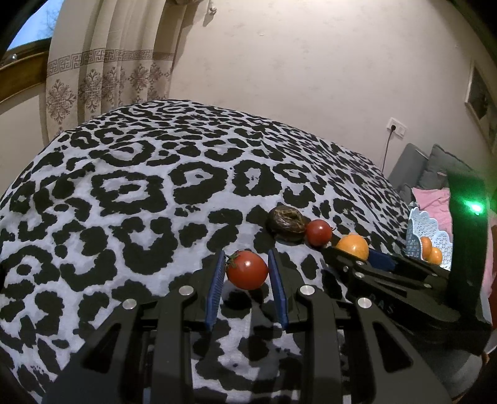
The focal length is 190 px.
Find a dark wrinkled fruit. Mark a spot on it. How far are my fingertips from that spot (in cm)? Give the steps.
Where the fingertips would meet: pixel (245, 255), depth ≈ 13.1 cm
Dark wrinkled fruit: pixel (285, 222), depth ≈ 18.2 cm
Forward = object depth - fingertip depth = 18.2 - 13.1 = 5.1 cm
Right of the fingertips ≈ 3.8 cm
Down from the fingertips ≈ -1.8 cm
Total distance = sqrt(forward^2 + right^2 + down^2) = sqrt(5.1^2 + 3.8^2 + (-1.8)^2) = 6.6 cm
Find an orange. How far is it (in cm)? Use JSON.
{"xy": [354, 244], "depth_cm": 16.2}
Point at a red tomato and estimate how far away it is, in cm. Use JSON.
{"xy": [247, 271], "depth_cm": 10.7}
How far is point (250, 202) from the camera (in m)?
0.22
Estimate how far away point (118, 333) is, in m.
0.05
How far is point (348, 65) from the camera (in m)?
0.79
